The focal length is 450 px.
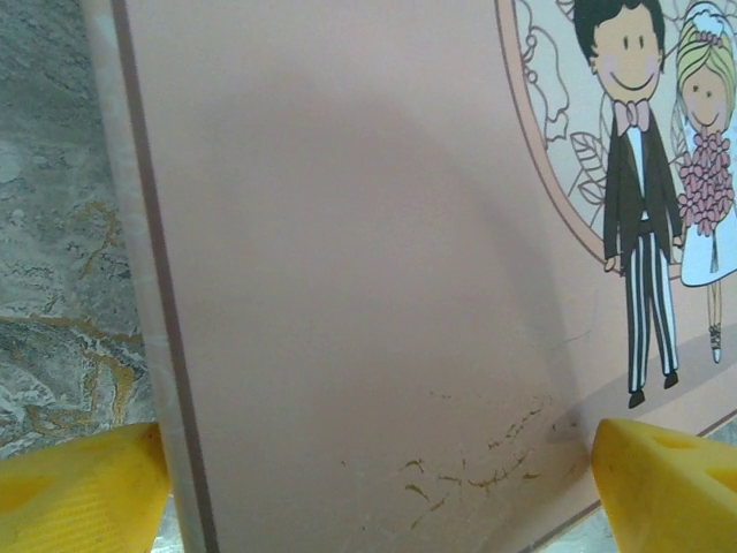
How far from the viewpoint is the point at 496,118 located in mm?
79

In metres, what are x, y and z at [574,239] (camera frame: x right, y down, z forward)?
(0.041, -0.007, 0.089)

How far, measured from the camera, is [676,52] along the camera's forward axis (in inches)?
4.18

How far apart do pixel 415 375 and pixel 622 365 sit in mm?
53

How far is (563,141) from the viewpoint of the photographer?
87 millimetres

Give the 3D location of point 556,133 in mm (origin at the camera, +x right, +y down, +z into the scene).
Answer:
(37, -28, 86)

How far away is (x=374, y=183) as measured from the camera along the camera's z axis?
6.9 cm

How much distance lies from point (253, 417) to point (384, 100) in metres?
0.051

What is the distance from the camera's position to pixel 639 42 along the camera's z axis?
9.9cm

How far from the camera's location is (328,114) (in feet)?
0.217

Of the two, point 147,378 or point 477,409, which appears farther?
point 147,378

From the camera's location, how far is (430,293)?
0.075 metres

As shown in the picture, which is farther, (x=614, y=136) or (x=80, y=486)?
(x=614, y=136)

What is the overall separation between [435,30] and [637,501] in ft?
0.287

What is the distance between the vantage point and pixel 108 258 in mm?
123

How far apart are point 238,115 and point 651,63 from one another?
0.310 ft

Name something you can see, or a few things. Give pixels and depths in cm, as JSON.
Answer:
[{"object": "box lid", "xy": [369, 254], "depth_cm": 7.0}]

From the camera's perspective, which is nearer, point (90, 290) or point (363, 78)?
point (363, 78)
